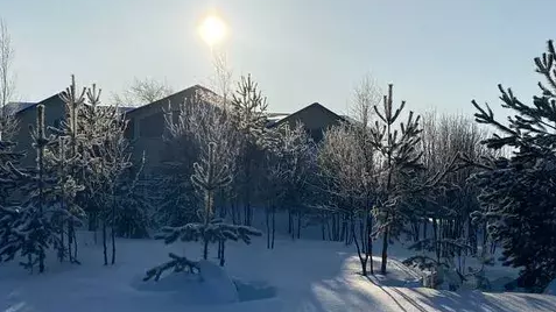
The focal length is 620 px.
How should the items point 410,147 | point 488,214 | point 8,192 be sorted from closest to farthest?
point 488,214
point 410,147
point 8,192

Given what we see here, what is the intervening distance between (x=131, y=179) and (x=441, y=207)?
12.2 meters

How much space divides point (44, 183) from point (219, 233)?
4.52 metres

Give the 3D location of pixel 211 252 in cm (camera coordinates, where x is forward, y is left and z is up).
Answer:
(2007, 218, -315)

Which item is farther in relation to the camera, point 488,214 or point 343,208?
point 343,208

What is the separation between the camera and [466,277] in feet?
50.1

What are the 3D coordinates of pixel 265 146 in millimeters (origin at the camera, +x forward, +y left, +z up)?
(30118, 653, 427)

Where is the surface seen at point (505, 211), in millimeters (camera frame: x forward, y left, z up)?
(13755, -4874, -1224)

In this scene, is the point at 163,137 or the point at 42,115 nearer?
the point at 42,115

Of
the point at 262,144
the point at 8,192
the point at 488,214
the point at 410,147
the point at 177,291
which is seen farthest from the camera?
the point at 262,144

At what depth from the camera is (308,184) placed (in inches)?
1190

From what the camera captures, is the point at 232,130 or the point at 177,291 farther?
the point at 232,130

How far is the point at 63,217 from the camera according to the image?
14675mm

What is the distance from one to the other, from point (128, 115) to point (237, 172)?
10.1 metres

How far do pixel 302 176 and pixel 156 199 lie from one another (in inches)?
281

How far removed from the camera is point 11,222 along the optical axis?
46.6 ft

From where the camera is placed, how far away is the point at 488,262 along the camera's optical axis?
17009mm

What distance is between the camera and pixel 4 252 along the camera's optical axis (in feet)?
45.7

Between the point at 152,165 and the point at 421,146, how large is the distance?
15.0 m

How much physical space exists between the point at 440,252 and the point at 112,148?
1121 centimetres

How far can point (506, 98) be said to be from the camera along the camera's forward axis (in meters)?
14.2

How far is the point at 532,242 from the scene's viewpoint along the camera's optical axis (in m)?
13.3

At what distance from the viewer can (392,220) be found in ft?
54.1
